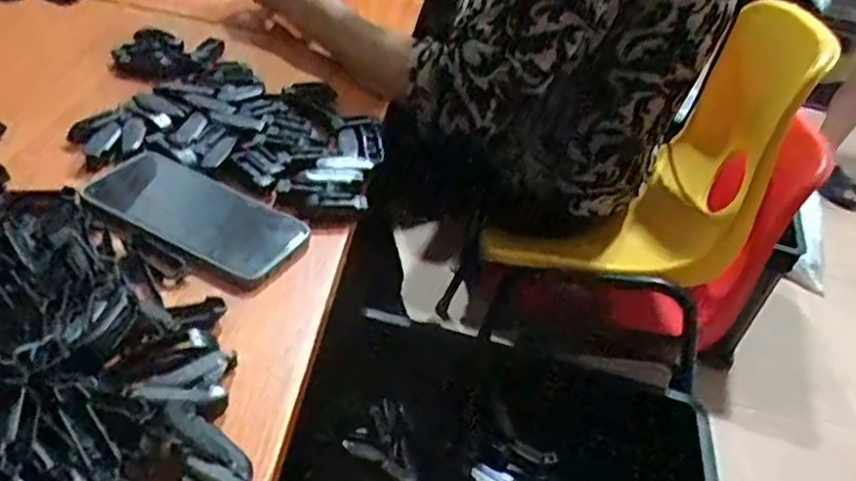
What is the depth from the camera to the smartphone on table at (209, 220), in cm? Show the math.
Opposite edges: (106, 173), (288, 263)
Actual span across the line of sight ≈ 15.6 cm
Span in the image = √((288 - 106)² + (263 - 173)²) = 203 px
Focal length ≈ 690 px
Distance from the camera = focal length · actual span / span in the image = 690 · 15.6 / 203 = 53.0 cm
